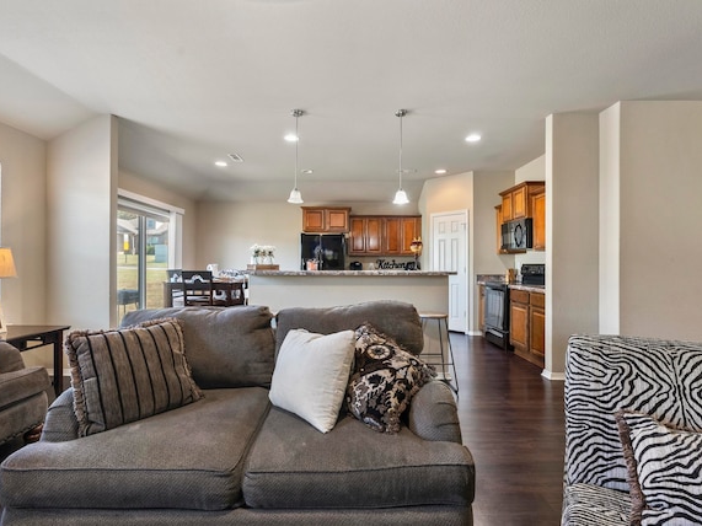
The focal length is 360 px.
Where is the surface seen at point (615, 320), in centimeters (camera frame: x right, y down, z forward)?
(241, 52, 339)

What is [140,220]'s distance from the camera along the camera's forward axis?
18.8 ft

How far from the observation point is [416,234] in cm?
716

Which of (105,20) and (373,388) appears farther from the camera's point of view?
(105,20)

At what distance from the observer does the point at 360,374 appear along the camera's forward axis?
164cm

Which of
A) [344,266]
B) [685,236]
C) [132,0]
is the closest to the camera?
[132,0]

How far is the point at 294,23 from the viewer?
7.37 feet

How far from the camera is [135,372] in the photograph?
62.9 inches

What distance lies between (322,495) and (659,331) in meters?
3.50

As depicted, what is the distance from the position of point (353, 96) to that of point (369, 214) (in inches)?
163

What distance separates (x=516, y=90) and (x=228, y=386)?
322 centimetres

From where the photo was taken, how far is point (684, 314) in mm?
3288

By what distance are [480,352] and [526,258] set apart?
1.69 meters

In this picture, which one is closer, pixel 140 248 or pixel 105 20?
pixel 105 20

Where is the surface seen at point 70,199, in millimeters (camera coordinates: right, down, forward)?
(-2781, -628, 3555)

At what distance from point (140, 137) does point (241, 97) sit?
5.66 feet

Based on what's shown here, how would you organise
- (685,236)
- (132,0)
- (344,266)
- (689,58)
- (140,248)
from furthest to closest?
1. (344,266)
2. (140,248)
3. (685,236)
4. (689,58)
5. (132,0)

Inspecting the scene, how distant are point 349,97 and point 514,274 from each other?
3.91 m

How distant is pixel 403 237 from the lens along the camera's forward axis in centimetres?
717

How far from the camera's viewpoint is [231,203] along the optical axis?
7400 mm

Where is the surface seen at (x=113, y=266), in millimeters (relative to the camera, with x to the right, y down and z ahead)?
(-2349, 30, 3557)

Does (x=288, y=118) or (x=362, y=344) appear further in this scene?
(x=288, y=118)

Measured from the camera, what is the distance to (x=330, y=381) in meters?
1.57
